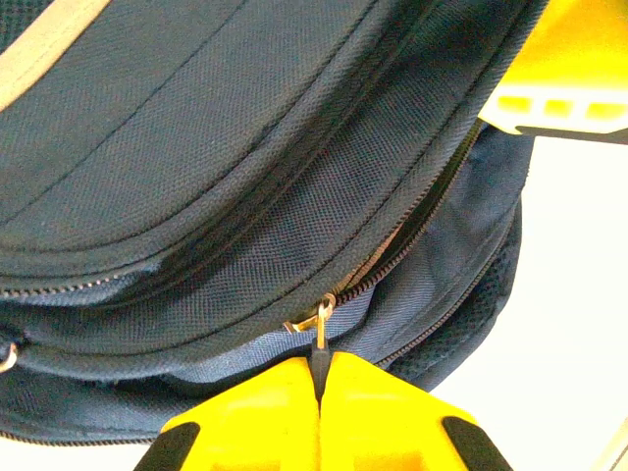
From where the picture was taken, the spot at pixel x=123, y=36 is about 0.089 m away.
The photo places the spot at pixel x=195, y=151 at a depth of 0.085 m.
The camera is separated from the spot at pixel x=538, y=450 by 0.243 m.
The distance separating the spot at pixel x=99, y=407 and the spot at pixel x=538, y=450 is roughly 0.261 m.
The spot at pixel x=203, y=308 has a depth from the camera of 0.091 m.
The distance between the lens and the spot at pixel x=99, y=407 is 0.106 m.
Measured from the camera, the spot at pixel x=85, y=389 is 0.104 m away.
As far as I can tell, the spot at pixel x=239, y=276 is 0.093 m from the camera.
